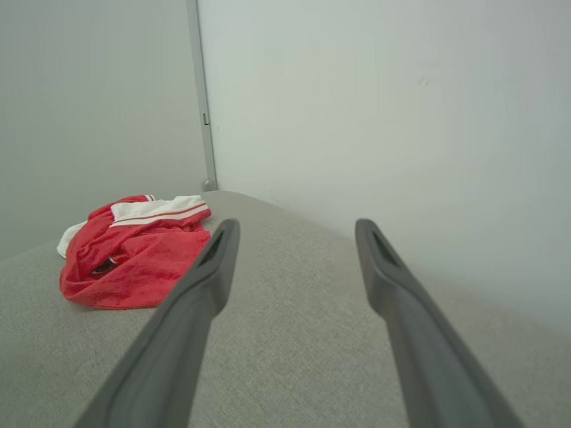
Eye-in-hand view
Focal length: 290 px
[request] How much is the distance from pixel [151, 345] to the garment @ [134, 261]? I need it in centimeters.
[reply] 32.5
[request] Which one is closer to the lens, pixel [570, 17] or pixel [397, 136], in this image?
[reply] pixel [570, 17]
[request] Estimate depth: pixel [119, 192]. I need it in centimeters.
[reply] 83.1
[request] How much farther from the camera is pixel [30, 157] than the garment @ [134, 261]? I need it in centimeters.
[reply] 31.8
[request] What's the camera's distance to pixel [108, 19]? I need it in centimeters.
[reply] 68.1
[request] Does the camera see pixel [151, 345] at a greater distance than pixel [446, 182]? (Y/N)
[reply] N
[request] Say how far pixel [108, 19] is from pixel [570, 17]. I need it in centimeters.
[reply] 89.2
